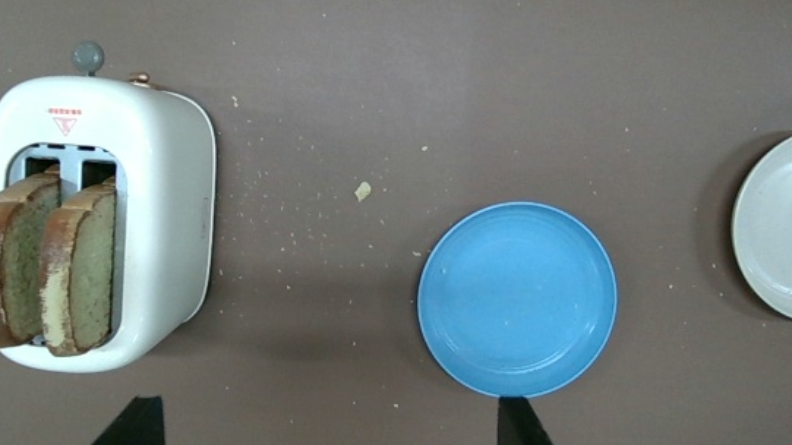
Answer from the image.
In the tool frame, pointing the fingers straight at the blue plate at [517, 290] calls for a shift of 6.3 inches right and 2.8 inches down.
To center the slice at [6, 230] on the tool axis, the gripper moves 8.4 inches left and 0.9 inches up.
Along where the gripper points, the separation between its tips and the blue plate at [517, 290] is 16.0 inches.
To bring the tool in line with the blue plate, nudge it right.
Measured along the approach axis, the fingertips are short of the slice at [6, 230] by 7.3 inches.
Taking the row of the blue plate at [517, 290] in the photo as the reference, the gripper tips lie below it.
